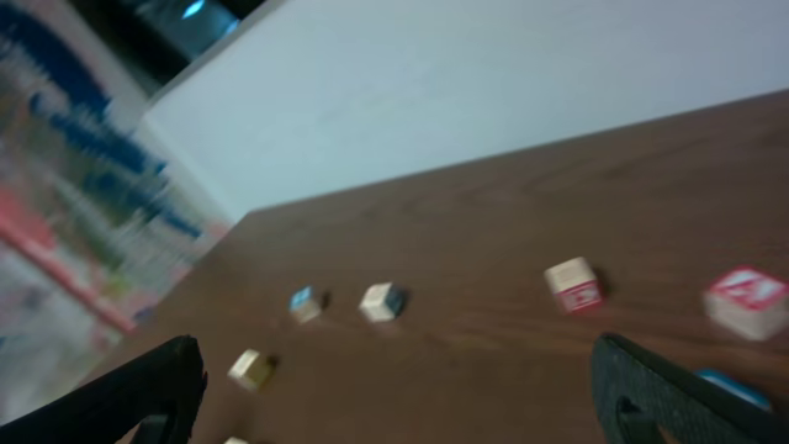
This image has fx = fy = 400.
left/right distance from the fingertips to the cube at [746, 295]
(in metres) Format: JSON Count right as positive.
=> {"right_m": 0.225}
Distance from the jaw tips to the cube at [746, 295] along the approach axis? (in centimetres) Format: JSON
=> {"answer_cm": 13.9}
